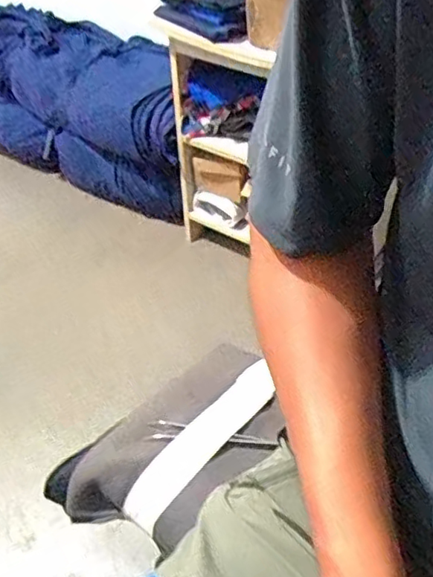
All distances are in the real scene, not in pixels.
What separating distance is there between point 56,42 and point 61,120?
23.8cm

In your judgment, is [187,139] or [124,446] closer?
[124,446]

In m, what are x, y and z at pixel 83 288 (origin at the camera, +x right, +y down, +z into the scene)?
(-0.356, 0.003, 1.607)

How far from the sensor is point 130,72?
170.0cm

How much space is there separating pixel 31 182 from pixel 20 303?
447mm

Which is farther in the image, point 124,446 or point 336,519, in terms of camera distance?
point 124,446

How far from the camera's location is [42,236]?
167.5cm

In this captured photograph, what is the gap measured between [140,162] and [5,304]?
50.9 cm

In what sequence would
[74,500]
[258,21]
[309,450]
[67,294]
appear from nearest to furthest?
[309,450] → [74,500] → [258,21] → [67,294]

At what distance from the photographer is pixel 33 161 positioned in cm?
184.4

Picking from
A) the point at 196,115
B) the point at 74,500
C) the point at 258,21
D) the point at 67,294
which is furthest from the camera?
the point at 67,294

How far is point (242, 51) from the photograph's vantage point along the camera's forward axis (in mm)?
1145

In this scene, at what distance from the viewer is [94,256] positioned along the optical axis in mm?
1653

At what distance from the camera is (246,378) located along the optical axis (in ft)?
2.12

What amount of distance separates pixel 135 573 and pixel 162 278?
0.79 meters

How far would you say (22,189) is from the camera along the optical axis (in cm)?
179.4

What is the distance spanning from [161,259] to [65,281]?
10.34 inches

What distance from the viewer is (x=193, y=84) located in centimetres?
139.2

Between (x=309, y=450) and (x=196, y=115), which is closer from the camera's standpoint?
(x=309, y=450)

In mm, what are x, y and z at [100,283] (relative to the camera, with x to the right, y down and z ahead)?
(-312, -9, 1617)

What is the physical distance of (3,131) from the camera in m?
1.84

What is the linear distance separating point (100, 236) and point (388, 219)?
1439mm

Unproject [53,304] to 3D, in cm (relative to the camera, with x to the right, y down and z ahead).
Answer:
(-42.7, 4.6, 157.4)
